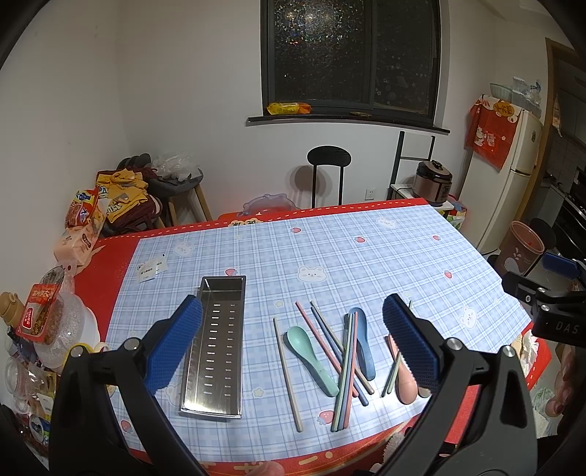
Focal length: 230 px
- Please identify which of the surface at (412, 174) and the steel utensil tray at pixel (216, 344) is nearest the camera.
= steel utensil tray at pixel (216, 344)
